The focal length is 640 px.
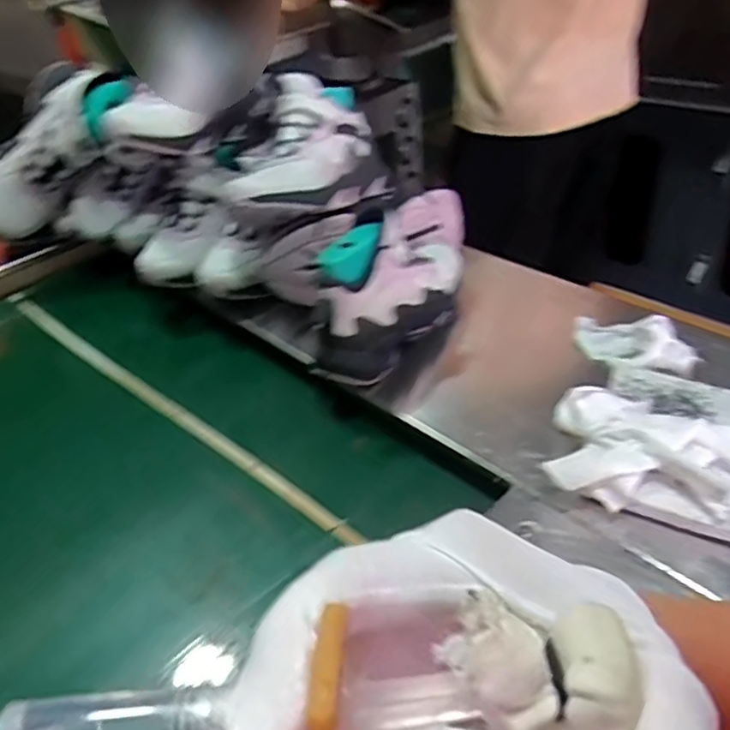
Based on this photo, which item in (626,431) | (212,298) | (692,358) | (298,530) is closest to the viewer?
(626,431)

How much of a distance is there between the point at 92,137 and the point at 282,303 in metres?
0.355

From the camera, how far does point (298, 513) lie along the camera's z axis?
558 millimetres

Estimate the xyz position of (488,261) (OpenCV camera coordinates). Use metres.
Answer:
(0.148, -0.124, 0.764)

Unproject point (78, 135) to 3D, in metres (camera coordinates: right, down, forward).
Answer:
(-0.363, -0.290, 0.807)

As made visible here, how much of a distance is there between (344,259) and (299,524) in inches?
9.36

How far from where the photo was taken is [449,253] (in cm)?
69.3

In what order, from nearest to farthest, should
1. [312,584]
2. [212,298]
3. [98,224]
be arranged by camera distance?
[312,584] → [212,298] → [98,224]

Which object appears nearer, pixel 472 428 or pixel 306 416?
pixel 472 428

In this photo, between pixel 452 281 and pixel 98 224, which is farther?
pixel 98 224

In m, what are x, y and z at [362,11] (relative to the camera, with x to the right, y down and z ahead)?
(-0.004, -0.706, 1.275)

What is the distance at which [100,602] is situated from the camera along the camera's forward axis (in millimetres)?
494

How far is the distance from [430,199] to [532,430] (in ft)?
1.069

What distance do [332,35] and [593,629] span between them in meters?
1.434

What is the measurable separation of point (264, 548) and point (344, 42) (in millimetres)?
1168

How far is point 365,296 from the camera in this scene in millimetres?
594

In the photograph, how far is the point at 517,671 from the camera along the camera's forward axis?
132 mm

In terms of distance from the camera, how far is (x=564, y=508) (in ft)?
1.611

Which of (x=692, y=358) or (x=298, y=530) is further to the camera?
(x=692, y=358)

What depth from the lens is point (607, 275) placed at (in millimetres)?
1814

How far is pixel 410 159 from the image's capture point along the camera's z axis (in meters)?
1.839

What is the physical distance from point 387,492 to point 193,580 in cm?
19.3

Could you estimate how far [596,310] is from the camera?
684mm
